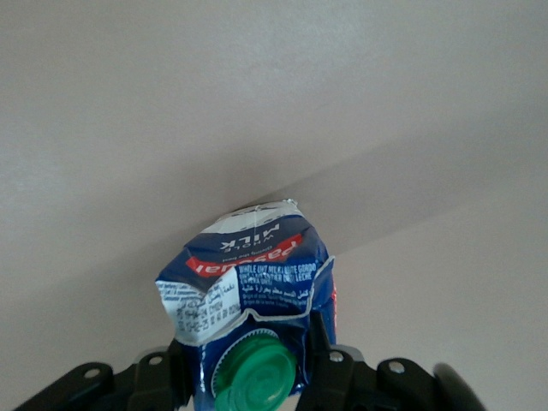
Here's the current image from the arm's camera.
Does point 452,167 appear closer to the camera than the milk located at 249,282 in this picture? Reply YES or NO.
NO
distance from camera to point 425,292?
35.6 cm
Farther one, point 168,132 or point 459,322?
Point 459,322
Is point 119,255 more in the foreground than point 170,14? Reply YES or NO.
NO
camera to point 30,372 distance pls
36.3 cm
Distance between point 119,255 and point 168,132 please
13.4 cm
